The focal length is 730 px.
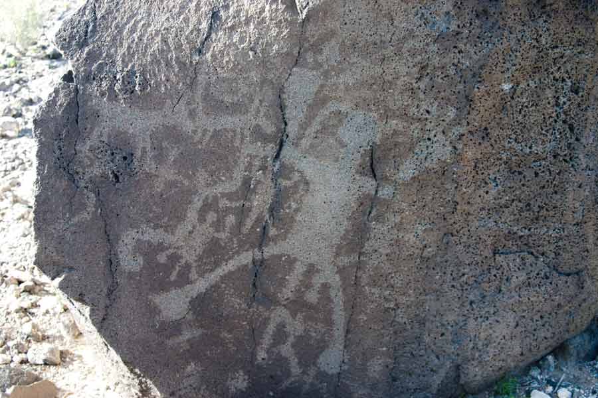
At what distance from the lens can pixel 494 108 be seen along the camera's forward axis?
6.15ft

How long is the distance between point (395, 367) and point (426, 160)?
0.60 m

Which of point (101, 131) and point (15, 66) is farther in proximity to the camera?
point (15, 66)

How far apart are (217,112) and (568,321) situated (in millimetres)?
1147

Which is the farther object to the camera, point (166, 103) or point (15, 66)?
point (15, 66)

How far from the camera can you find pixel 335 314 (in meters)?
2.03

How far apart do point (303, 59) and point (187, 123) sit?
36cm

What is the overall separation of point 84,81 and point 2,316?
1.10 metres

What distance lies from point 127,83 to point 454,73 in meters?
0.87

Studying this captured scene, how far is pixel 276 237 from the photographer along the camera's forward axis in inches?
78.3

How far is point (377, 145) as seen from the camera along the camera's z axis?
1905mm

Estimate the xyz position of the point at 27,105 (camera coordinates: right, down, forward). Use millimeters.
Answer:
(-1561, -541, 4176)

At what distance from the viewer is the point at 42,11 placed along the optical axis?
5801 millimetres

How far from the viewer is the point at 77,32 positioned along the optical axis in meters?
1.98

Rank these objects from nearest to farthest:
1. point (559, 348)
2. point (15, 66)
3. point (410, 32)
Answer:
point (410, 32) → point (559, 348) → point (15, 66)

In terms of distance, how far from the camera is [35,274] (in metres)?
2.85

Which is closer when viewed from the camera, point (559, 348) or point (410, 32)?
point (410, 32)

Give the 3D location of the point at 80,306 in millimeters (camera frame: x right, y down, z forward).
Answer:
(-617, 303, 2047)

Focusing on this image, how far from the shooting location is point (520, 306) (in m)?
2.01

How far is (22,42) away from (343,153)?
387cm

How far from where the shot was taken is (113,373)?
2.21 m

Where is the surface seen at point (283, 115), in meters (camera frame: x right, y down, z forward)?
(-0.04, -0.22, 1.92)

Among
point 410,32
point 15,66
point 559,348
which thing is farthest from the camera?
point 15,66
